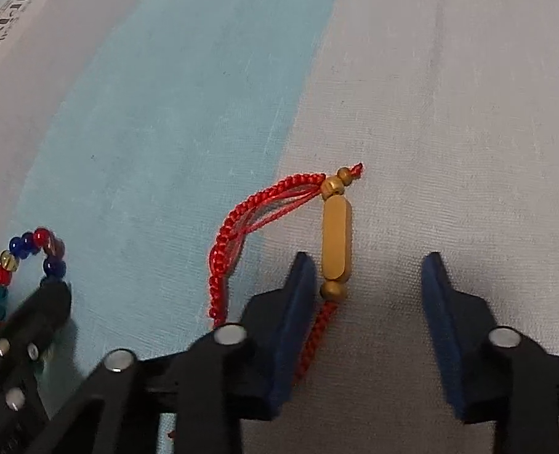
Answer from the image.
(1) Depth comparison between the spot at pixel (302, 202) and the spot at pixel (173, 109): which is farther?
Solution: The spot at pixel (173, 109)
(2) Depth comparison between the spot at pixel (529, 235) and the spot at pixel (508, 349): which is farther?
Solution: The spot at pixel (529, 235)
(3) Depth comparison between the spot at pixel (502, 150) and the spot at pixel (255, 406): which is farther?
Solution: The spot at pixel (502, 150)
(4) Measure the straight-line distance from the spot at pixel (302, 202) to the spot at pixel (529, 235).
Solution: 8.1 cm
(5) How far is the spot at pixel (502, 150) away from the spot at pixel (508, 349)?
Solution: 8.8 cm
